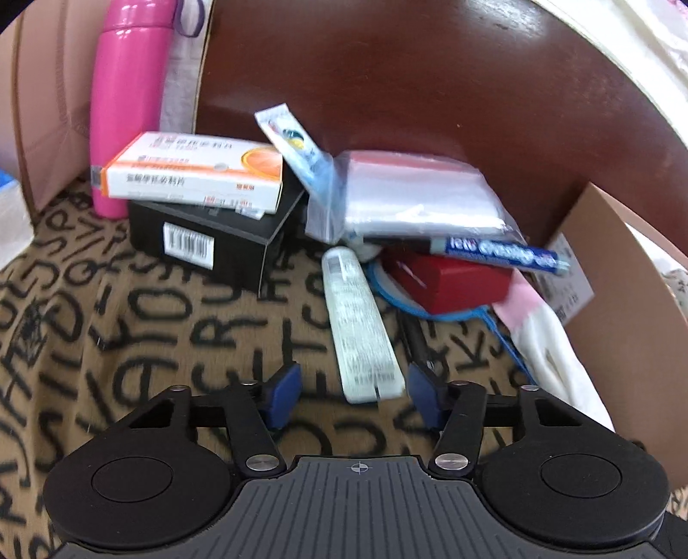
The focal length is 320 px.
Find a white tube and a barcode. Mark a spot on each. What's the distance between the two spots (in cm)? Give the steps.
White tube: pixel (359, 326), depth ≈ 18.8 cm
Barcode: pixel (206, 245), depth ≈ 17.1 cm
Gap in the image plane ≈ 10.0 cm
Depth gap = 18.8 − 17.1 = 1.7 cm
Total distance = √(gap in the image plane² + depth gap²) = √(10.0² + 1.7²) = 10.1 cm
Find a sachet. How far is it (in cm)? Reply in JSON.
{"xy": [297, 145], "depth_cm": 20.8}
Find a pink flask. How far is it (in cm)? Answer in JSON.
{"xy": [128, 94], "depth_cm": 15.5}
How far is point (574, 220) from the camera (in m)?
0.24
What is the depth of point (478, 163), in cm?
24.2
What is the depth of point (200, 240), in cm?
16.9
